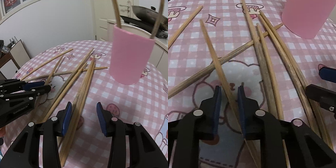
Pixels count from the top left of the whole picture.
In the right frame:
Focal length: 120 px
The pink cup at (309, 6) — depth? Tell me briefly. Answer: About 5.6 inches from the camera.
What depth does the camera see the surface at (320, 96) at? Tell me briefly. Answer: The camera is 4.7 inches from the surface at (320, 96).
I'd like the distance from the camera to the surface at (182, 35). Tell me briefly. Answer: About 5.8 inches.
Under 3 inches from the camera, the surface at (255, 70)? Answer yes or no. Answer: No
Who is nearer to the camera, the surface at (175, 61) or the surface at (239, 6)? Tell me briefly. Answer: The closer one is the surface at (175, 61).
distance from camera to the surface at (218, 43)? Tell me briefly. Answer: 6.1 inches or so.
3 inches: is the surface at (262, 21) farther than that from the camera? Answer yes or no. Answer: Yes
